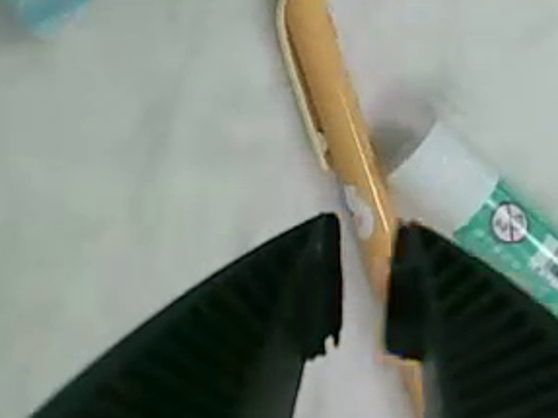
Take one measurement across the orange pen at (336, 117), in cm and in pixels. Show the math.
True size ≈ 1.4 cm
Edges: (307, 127), (359, 111)
Size in pixels = √((359 - 307)² + (127 - 111)²) = 54 px
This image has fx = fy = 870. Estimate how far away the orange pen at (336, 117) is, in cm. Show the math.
Depth = focal length × true size / size in pixels = 870 × 1.4 / 54 = 22.6 cm
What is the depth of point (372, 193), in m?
0.222
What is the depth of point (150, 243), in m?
0.218
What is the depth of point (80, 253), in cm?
21.5
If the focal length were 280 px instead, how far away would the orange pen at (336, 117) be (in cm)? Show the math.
Depth = focal length × true size / size in pixels = 280 × 1.4 / 54 = 7.3 cm
